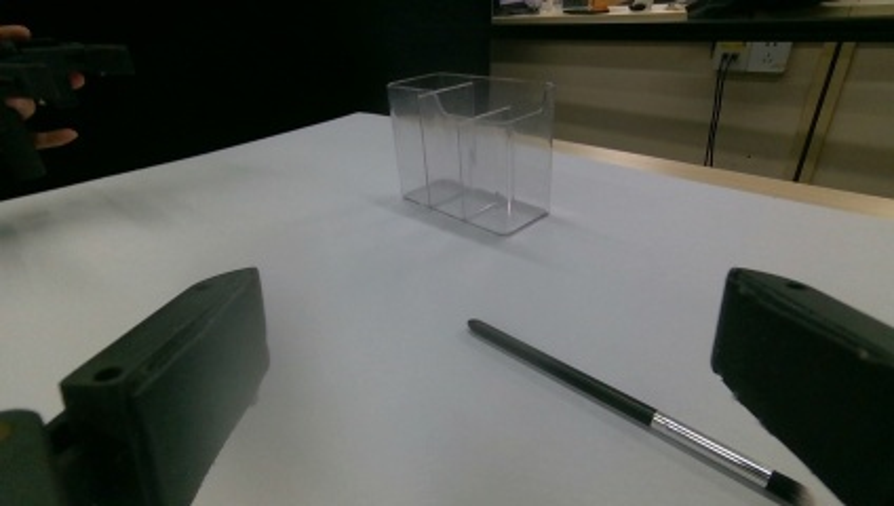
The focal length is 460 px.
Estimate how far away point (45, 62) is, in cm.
37.5
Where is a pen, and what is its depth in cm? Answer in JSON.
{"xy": [758, 475], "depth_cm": 16.3}
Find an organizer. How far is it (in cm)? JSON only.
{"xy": [471, 121], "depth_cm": 31.2}
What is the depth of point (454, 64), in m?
1.309
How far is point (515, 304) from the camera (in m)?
0.266
